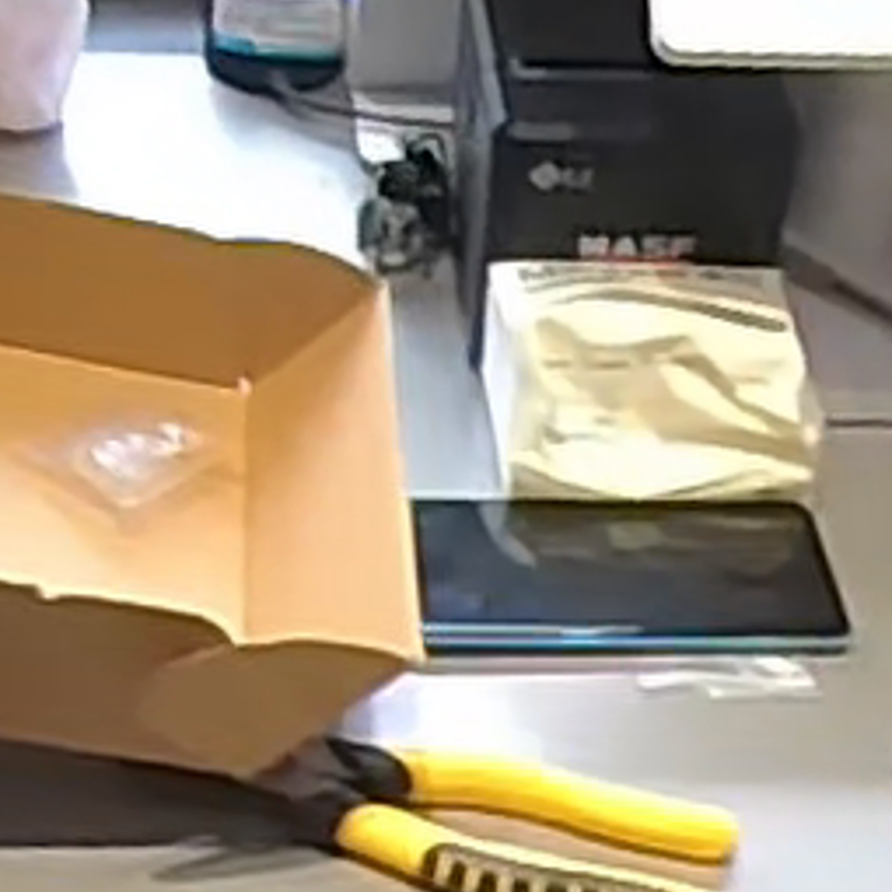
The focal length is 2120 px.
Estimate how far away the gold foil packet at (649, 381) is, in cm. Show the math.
Edges: (482, 390), (814, 392)
True size ≈ 12.9 cm
Size in pixels = √((814 − 482)² + (392 − 390)²) = 332 px
Distance = focal length × true size ÷ size in pixels = 2120 × 12.9 ÷ 332 = 82.4 cm
